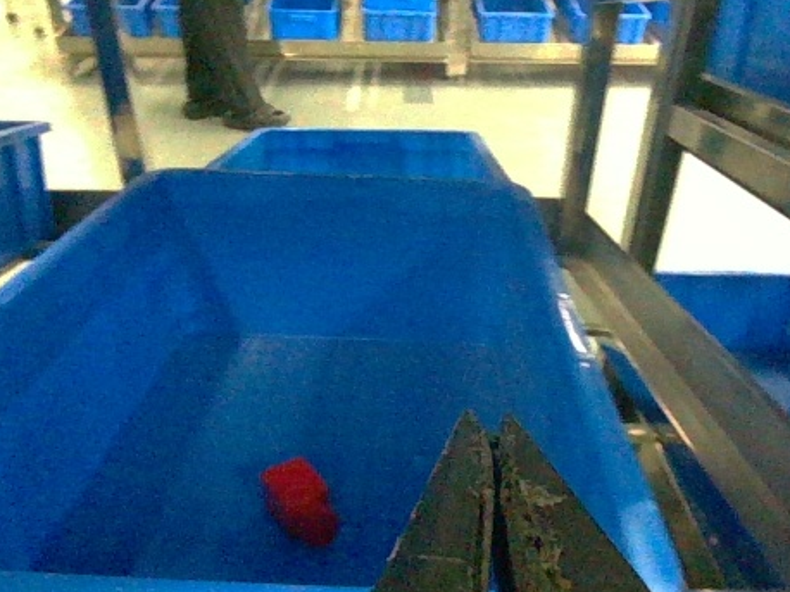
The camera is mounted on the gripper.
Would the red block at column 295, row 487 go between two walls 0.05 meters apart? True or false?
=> true
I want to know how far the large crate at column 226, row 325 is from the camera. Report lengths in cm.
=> around 66.2 centimeters
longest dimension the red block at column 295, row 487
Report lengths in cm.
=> around 5.6 centimeters
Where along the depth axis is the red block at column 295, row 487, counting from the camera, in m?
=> around 0.444 meters
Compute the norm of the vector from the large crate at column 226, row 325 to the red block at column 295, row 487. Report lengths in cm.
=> around 25.8 centimeters
